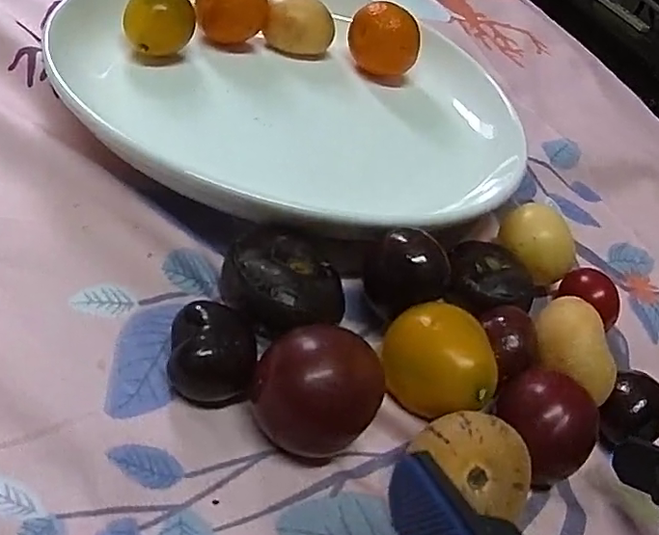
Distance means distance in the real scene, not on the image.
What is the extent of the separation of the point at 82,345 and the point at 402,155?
7.53 inches

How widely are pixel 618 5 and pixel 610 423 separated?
1258mm

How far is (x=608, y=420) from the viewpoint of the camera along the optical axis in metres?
0.222

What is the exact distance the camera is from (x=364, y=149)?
296mm

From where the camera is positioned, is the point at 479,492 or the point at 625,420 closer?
the point at 479,492

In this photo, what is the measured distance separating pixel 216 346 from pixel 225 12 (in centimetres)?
21.5

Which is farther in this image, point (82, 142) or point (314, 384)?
point (82, 142)

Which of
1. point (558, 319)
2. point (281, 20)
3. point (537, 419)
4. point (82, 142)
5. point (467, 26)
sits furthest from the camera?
point (467, 26)

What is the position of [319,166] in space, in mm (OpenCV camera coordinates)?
(-4, -47, 274)

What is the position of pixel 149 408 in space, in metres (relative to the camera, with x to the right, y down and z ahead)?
(-0.054, 0.044, 0.173)

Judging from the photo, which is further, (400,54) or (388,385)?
(400,54)

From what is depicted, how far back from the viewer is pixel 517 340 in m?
0.212

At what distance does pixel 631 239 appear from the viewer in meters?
0.336

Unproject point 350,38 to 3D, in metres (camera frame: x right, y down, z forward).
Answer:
(0.019, -0.138, 0.343)

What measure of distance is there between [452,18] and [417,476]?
45.6 centimetres

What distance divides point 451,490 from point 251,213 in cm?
13.4

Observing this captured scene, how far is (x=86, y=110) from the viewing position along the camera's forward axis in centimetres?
20.8

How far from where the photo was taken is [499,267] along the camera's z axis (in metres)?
0.245

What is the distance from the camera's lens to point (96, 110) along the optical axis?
0.249m

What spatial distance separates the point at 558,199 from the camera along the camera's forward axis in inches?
13.49

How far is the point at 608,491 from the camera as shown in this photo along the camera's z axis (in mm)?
208

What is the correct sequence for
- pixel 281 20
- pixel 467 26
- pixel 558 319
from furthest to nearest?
pixel 467 26, pixel 281 20, pixel 558 319
